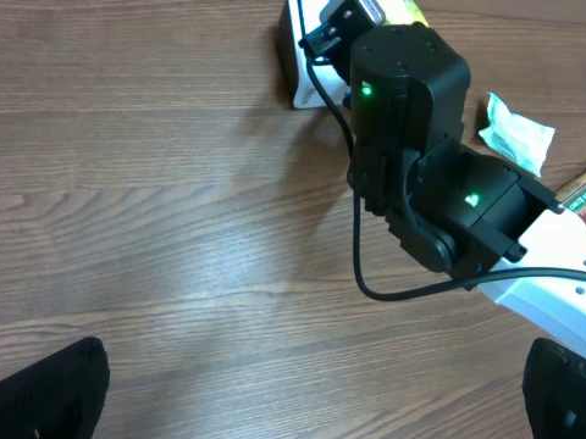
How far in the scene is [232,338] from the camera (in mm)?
426

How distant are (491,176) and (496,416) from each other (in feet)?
1.23

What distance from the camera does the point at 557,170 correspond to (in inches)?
23.58

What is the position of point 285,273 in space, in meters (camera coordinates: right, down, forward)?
(-0.009, 0.062, 0.455)

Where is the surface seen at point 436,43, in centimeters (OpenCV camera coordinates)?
(8.8, -10.8, 23.8)

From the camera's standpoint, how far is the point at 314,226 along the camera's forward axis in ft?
1.56

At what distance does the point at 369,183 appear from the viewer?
0.30 meters

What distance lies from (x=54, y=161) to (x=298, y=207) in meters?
0.26

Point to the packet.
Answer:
(399, 11)

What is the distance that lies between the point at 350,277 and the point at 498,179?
0.24 metres

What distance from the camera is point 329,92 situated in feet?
1.53

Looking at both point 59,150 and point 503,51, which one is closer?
point 59,150

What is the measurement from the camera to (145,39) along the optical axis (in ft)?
1.54

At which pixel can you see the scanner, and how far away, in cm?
(310, 85), 45.7 cm

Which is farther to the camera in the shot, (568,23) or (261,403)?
(568,23)

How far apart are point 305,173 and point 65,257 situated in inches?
10.77

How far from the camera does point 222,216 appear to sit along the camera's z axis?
0.45 metres

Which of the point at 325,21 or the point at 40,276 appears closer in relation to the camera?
the point at 325,21

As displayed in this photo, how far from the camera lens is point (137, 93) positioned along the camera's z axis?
0.45m
